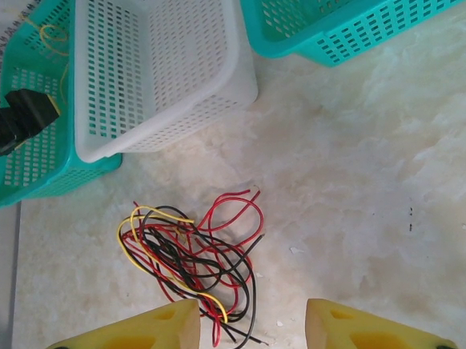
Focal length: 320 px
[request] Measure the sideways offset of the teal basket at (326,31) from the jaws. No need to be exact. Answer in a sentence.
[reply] The left/right gap between the gripper fingers and the teal basket at (326,31) measures 6 cm right.
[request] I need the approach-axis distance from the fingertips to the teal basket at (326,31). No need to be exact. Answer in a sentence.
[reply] Only counting the approach direction, the teal basket at (326,31) is forward of the fingertip plane by 19 cm.
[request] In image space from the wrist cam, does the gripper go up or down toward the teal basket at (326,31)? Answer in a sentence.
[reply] As shown by the wrist cam, the gripper reaches the teal basket at (326,31) in aim by moving up.
